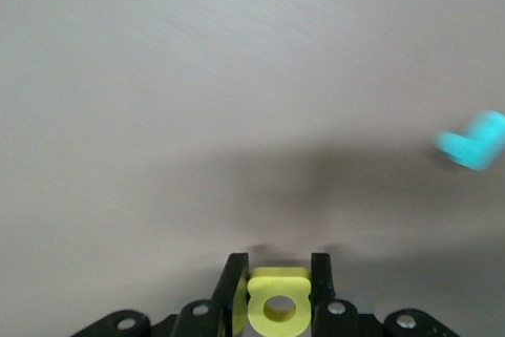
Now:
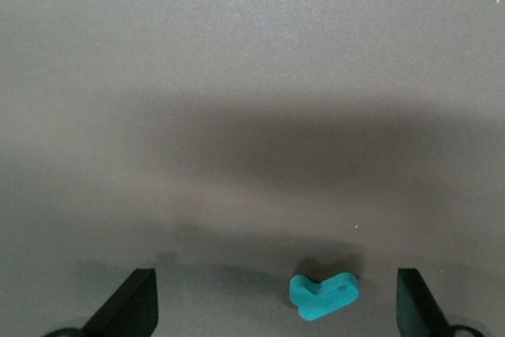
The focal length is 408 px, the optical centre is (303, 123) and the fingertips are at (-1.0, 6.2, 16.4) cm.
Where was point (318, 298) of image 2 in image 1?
[476, 140]
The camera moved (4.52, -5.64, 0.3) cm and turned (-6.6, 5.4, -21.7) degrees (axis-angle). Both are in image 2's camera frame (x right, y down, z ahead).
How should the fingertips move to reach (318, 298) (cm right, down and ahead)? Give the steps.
Match in image 1: (476, 140)
Lens distortion: small
With the camera's turn undone = (476, 140) rotated by (6.6, -5.4, 21.7) degrees = (423, 148)
Disparity in y = 148 − 298 = -150 px
Pixels from centre = 148 − 123 = 25 px
Depth = (focal length × move down − pixels from centre × move ahead) ÷ disparity = (408 × (-5.64) − 25 × 0.3) ÷ (-150) = (-2301.12 − 7.5) ÷ (-150) = -2308.62 ÷ (-150) = 15.4 cm
Right of the camera = (x − centre x) × depth ÷ focal length = (318 − 303) × 15.4 ÷ 408 = 0.6 cm
Down from the camera = (y − centre y) × depth ÷ focal length = (298 − 123) × 15.4 ÷ 408 = 6.6 cm
Offset = (right, down, depth) − fingertips = (0.6, 6.6, 15.4) − (-1.0, 6.2, 16.4) = (1.6, 0.4, -1.0) cm
Between the fingers? yes
